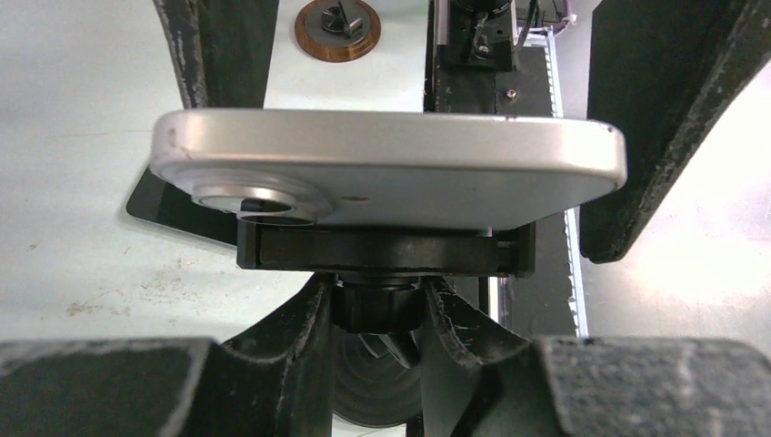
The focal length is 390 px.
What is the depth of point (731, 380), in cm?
3.2
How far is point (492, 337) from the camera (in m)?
0.071
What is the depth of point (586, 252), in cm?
10.1
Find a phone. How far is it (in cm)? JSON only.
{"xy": [458, 172], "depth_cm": 5.1}
